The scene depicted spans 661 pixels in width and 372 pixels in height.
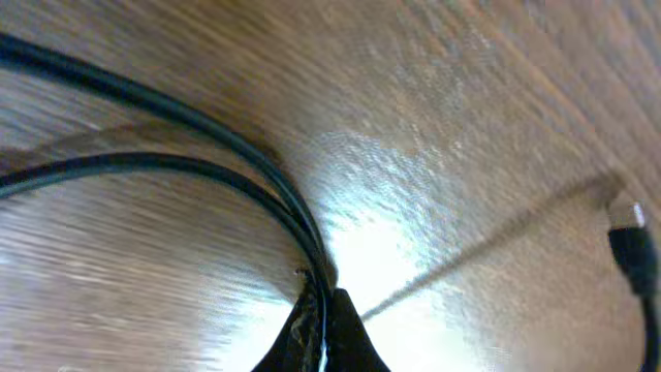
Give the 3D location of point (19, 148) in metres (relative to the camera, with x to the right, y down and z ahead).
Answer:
(-0.054, -0.007, 0.058)

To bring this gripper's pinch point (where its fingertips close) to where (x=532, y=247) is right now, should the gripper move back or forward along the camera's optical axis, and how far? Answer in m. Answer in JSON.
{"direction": "forward", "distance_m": 0.018}

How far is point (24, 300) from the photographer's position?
0.243 feet

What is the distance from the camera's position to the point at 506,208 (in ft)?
0.328

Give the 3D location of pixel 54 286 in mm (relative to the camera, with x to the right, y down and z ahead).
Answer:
(-62, 22, 74)

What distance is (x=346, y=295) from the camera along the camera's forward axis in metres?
0.087

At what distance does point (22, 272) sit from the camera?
0.231 ft

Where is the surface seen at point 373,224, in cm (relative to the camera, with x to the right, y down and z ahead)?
(1.1, 1.0, 8.9)

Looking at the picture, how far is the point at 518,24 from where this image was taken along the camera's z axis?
0.071 m

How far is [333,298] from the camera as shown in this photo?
0.278 feet

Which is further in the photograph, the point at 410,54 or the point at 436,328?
the point at 436,328

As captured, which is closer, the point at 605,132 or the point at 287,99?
the point at 287,99

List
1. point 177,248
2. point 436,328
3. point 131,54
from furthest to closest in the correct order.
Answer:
1. point 436,328
2. point 177,248
3. point 131,54

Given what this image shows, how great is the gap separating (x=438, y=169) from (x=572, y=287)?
9.7cm

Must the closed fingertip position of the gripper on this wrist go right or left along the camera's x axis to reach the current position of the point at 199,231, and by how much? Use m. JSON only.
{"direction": "left", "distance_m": 0.029}

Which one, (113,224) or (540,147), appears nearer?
(113,224)

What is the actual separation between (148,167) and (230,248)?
0.089 feet

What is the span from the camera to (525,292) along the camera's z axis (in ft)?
0.417

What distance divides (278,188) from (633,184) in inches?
4.65

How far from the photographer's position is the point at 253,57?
6.1 cm

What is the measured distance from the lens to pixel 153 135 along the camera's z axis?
0.062m

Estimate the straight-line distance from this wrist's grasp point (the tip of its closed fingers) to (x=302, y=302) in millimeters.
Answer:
16

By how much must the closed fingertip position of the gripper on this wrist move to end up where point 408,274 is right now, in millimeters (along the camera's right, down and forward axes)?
(25, -7, 8)

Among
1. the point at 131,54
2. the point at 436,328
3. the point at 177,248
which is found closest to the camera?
the point at 131,54

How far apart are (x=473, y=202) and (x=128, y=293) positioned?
3.65 inches

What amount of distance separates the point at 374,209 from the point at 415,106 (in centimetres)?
2.8
